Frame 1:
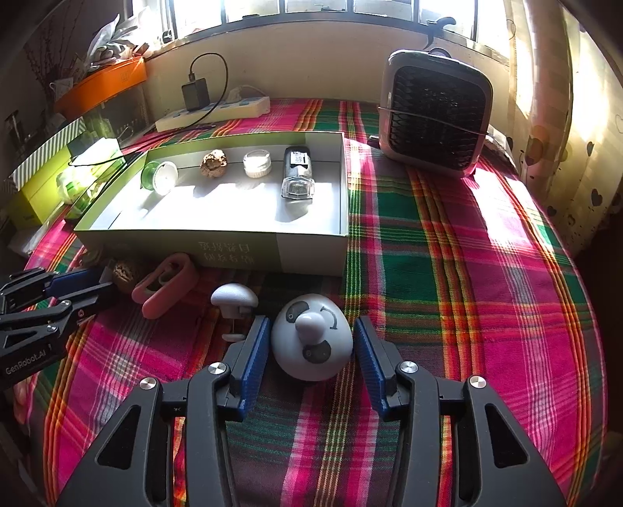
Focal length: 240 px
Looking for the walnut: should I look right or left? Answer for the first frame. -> left
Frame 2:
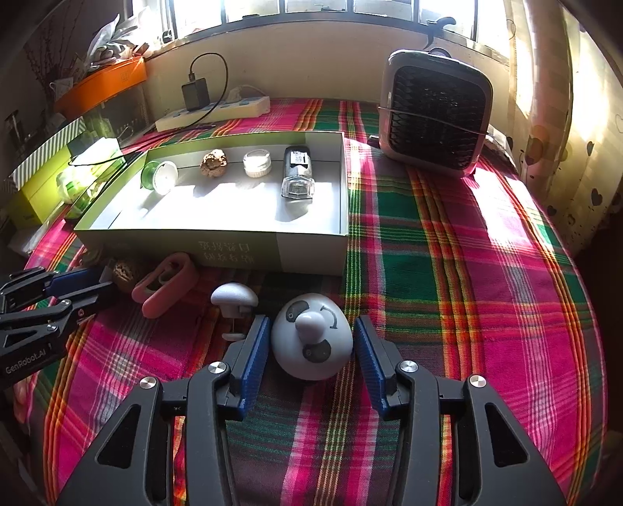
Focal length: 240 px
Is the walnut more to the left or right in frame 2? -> left
